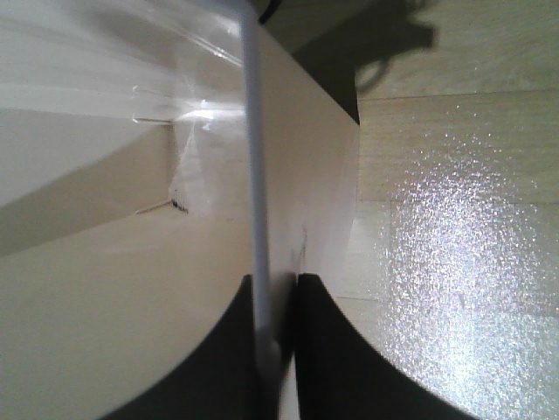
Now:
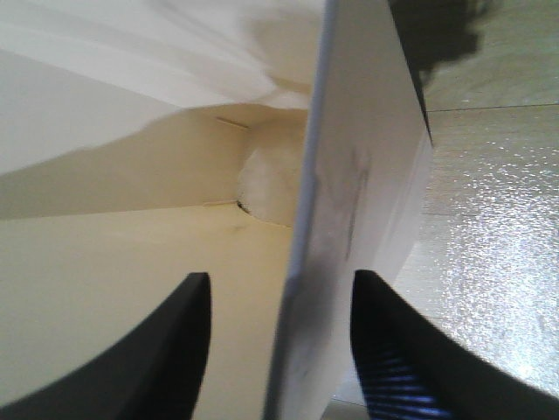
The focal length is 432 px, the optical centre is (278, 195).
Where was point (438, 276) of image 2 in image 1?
[371, 258]
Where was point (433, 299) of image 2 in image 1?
[367, 281]
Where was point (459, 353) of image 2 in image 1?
on the gripper
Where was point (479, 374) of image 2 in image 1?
on the gripper
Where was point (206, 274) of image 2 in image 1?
on the gripper
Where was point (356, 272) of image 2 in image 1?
on the gripper
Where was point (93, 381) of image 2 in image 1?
on the gripper
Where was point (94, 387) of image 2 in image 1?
on the gripper
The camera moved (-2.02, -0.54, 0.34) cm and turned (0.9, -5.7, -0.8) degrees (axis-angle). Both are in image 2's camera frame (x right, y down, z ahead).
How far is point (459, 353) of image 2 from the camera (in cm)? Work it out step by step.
Same point in image 1: it moves with the camera, so can't triangulate
Estimated depth ≈ 7.9 cm
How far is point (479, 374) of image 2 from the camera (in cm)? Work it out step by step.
Same point in image 1: it moves with the camera, so can't triangulate
Estimated depth ≈ 7.2 cm
